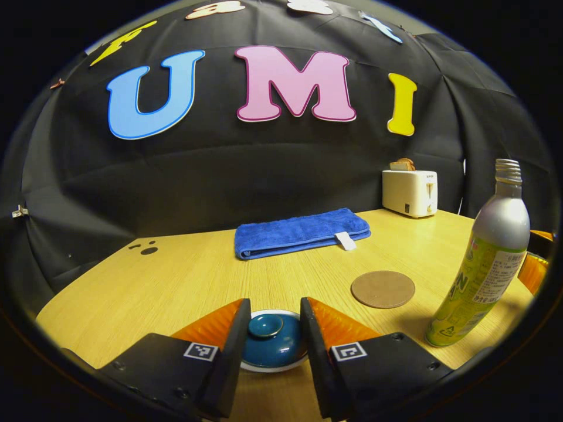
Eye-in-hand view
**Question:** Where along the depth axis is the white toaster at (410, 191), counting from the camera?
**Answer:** 49.6 cm.

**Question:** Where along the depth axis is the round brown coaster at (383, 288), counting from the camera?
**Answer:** 21.4 cm.

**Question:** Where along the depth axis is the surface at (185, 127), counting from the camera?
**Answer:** 41.5 cm.

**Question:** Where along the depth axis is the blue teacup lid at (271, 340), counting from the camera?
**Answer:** 9.8 cm.

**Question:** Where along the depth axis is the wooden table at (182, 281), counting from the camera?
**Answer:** 28.9 cm.

